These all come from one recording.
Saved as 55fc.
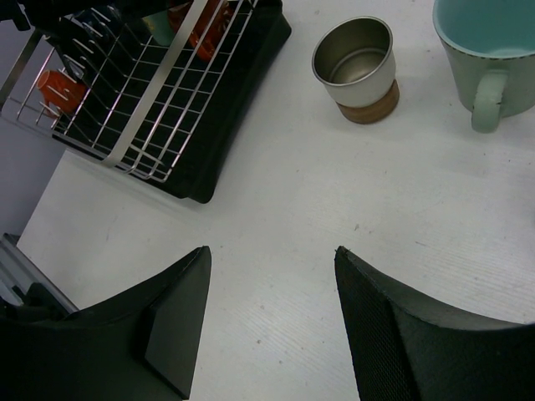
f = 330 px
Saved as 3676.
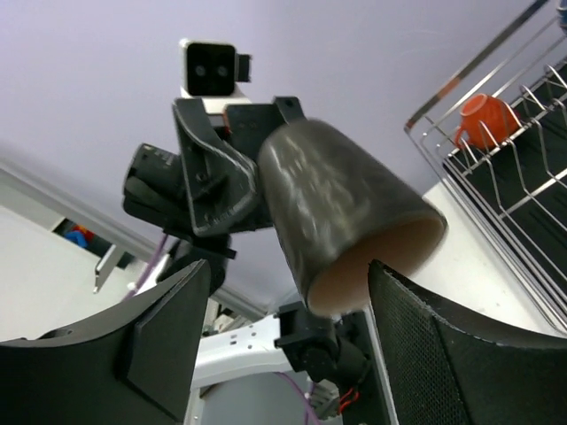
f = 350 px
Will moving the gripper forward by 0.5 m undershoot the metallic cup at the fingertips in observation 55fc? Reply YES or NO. NO
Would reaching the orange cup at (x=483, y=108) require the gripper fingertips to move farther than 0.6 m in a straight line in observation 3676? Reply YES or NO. NO
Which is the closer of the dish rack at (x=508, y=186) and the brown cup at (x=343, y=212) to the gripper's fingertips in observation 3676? brown cup
